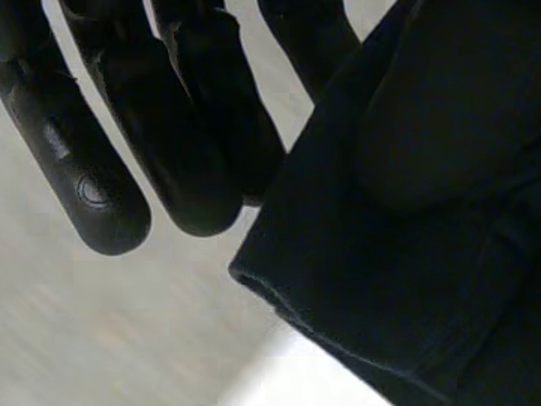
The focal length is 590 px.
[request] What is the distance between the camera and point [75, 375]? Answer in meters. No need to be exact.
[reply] 0.58 meters
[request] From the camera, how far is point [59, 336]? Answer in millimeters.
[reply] 574 millimeters
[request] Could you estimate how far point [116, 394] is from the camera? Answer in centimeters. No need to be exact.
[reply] 59 centimeters
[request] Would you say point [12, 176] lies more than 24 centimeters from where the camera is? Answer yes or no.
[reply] yes
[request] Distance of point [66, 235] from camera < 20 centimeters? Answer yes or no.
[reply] no
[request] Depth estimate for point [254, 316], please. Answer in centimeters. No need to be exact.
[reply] 62 centimeters
